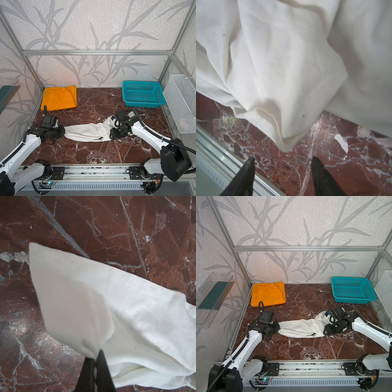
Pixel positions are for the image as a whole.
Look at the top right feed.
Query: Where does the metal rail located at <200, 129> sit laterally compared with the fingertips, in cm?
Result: Left by 20.6 centimeters.
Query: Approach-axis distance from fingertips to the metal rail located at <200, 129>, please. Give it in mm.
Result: Approx. 160 millimeters.
